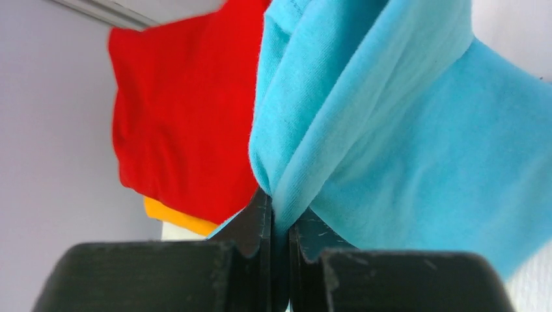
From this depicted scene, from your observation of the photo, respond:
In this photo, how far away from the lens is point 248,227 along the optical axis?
0.292 feet

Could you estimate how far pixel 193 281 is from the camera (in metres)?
0.03

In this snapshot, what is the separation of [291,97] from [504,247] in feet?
0.49

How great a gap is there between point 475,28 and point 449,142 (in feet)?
0.44

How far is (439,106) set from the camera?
14.2 cm

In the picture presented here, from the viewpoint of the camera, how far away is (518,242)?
151 millimetres

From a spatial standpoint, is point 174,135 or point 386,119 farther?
point 174,135

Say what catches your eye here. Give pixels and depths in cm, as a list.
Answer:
- red shirt (182, 110): 30.1 cm
- turquoise cloth (416, 149): 14.5 cm

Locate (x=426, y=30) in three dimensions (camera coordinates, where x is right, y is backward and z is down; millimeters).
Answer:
(57, -109, -49)

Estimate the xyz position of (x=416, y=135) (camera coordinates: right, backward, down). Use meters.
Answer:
(0.069, -0.143, -0.010)

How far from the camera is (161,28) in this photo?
313 mm

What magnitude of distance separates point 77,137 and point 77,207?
0.354 feet

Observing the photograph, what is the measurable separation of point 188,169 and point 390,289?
0.27 m

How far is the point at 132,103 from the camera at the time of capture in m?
0.33

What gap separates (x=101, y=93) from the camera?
444mm

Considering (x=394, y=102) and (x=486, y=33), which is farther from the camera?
(x=486, y=33)

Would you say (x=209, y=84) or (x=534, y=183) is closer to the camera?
(x=534, y=183)

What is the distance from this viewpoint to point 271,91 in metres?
0.11
